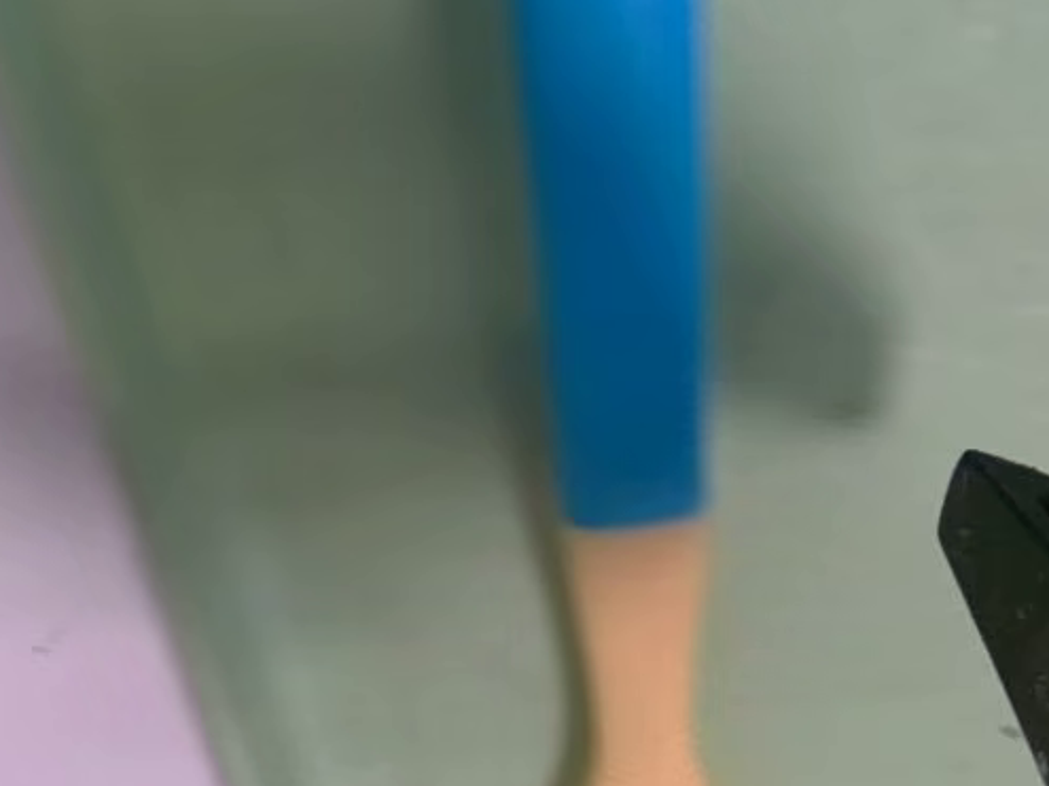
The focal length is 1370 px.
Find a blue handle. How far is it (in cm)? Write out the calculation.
Location: (585, 123)
Endpoints: (525, 150), (699, 145)
Size in pixels = √((699 - 525)² + (150 - 145)²) = 174 px
Physical size ≈ 1.4 cm
Distance from the camera = focal length × physical size / size in pixels = 1370 × 1.4 / 174 = 11.0 cm
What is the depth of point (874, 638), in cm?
15.4
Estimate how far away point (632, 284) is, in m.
0.117
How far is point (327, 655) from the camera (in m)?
0.159
